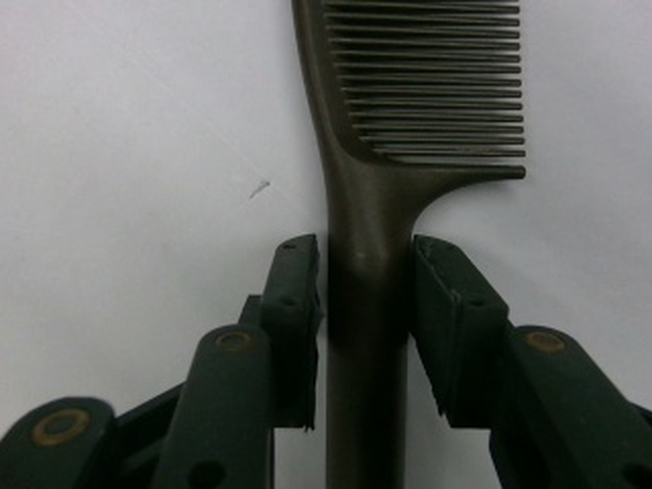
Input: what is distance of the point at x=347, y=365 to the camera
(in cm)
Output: 8.8 cm.
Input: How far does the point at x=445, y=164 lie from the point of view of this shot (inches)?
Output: 3.4 in.
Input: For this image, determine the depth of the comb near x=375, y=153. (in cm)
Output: 8.5 cm.
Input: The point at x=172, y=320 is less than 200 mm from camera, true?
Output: Yes.
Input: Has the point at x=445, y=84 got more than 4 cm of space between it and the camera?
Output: Yes.
